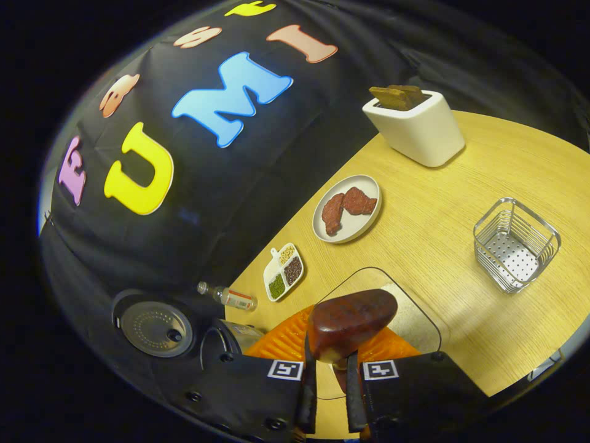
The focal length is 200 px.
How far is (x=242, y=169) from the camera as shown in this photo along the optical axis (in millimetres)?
667

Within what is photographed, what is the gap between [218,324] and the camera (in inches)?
14.51

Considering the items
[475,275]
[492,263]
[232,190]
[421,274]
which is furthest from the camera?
[232,190]

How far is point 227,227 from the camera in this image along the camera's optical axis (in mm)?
758

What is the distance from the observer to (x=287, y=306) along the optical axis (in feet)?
1.598

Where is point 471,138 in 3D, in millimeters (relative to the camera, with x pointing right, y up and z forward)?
(388, 226, 274)

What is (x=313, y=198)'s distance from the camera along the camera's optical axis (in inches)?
26.24

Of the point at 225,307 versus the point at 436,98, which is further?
the point at 225,307

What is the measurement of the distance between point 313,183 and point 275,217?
0.210 m

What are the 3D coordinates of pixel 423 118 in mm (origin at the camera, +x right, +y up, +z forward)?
(208, 206, 240)

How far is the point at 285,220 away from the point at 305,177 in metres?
0.209

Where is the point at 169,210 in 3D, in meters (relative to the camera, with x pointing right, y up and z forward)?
(-0.502, 0.052, 0.660)

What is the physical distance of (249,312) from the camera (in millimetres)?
620

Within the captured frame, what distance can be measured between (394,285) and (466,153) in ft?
1.158

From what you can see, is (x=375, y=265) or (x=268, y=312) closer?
(x=375, y=265)

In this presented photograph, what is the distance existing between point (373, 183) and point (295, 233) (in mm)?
308

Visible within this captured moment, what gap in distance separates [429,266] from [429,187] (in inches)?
7.41

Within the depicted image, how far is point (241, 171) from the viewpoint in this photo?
2.199 ft

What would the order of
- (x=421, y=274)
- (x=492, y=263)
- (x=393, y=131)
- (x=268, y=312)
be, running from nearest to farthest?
1. (x=492, y=263)
2. (x=421, y=274)
3. (x=393, y=131)
4. (x=268, y=312)

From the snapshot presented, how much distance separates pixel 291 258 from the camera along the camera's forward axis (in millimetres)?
561

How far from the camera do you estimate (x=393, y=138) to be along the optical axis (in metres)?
0.381

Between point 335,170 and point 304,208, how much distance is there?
0.727ft

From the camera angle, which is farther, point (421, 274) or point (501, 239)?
point (421, 274)
